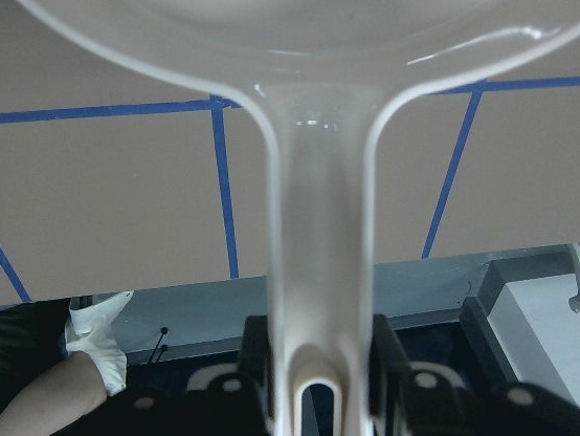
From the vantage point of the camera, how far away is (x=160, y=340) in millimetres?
2088

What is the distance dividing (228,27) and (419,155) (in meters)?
0.30

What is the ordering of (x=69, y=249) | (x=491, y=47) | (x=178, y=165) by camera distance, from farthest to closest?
(x=69, y=249), (x=178, y=165), (x=491, y=47)

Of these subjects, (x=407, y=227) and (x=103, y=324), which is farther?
(x=103, y=324)

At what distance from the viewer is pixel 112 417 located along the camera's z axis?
9.6cm

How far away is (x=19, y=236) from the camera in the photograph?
1.590 feet

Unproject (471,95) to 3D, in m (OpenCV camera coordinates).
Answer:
(0.168, -0.113, 0.455)

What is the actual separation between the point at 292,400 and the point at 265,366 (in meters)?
0.03

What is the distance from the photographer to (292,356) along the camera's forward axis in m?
0.15

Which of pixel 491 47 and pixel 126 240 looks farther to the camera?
pixel 126 240

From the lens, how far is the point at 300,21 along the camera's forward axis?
0.24m

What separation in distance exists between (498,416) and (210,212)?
0.42m

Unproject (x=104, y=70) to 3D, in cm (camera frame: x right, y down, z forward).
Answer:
(-14.5, -11.5, 38.1)

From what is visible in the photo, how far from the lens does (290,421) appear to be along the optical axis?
0.15 metres

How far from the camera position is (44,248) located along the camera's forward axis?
502 mm

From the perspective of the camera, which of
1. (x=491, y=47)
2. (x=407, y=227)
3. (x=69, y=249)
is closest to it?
(x=491, y=47)

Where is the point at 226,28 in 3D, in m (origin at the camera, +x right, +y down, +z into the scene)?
(-0.030, -0.091, 0.234)

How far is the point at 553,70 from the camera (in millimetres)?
449

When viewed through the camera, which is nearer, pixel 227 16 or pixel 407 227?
pixel 227 16

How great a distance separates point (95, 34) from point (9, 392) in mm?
950

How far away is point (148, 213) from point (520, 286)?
68.67 inches

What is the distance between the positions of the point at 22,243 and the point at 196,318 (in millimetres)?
1579

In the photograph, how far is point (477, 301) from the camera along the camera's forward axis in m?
2.12
